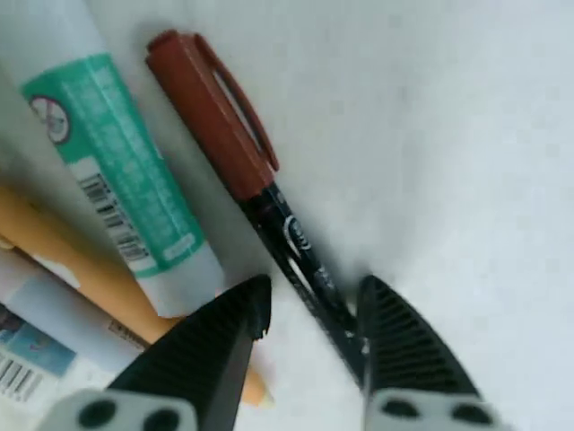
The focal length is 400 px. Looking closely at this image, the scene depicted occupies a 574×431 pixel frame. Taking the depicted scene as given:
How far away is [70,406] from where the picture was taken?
0.241 ft

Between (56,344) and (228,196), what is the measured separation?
7.4cm

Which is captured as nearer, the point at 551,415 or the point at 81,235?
the point at 81,235

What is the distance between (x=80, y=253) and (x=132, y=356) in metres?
0.039

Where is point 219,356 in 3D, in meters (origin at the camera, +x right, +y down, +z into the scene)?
(-0.018, 0.033, 0.095)

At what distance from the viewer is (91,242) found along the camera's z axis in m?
0.127

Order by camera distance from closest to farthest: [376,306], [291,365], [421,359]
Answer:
[421,359], [376,306], [291,365]

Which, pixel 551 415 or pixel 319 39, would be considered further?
pixel 551 415

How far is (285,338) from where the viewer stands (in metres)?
0.150

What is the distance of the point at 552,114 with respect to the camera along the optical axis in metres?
0.124

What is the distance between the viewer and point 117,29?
10.6 cm

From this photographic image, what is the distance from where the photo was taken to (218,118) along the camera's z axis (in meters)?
0.111

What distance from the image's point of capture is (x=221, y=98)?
0.364 feet

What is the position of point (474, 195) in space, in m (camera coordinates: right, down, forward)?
(0.057, -0.007, 0.129)

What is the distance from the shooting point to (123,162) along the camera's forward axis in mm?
105

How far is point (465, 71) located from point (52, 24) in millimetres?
106

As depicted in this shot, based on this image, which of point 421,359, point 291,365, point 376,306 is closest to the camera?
point 421,359

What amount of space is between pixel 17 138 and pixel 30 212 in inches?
0.83

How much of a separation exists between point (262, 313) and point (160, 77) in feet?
0.244

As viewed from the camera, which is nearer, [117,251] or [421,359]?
[421,359]

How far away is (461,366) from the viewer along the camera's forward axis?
88 mm

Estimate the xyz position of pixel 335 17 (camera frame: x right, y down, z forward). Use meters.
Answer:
(0.010, -0.053, 0.108)

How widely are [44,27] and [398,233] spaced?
0.365ft
